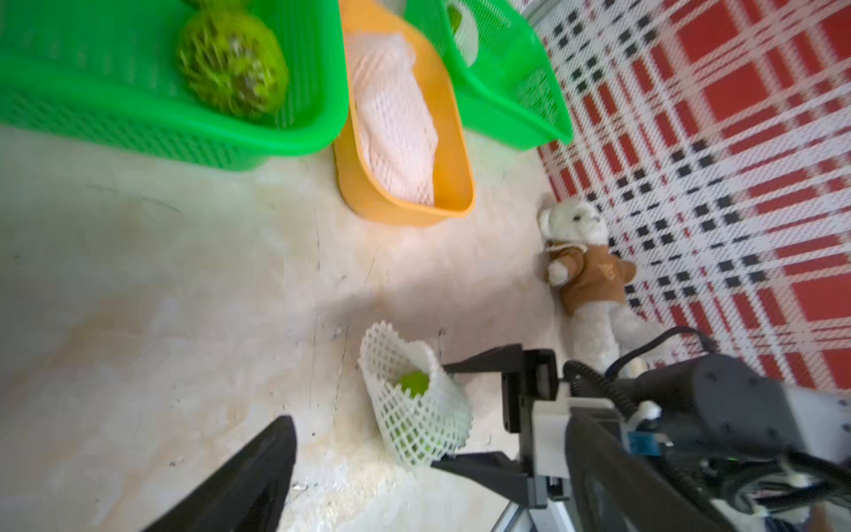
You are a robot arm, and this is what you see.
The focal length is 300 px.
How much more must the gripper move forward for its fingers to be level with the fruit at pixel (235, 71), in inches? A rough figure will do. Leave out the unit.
7
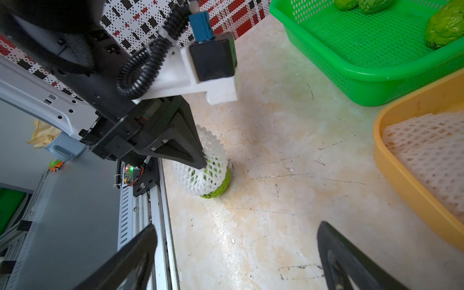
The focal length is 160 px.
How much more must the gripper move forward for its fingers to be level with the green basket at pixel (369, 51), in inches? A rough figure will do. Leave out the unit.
12
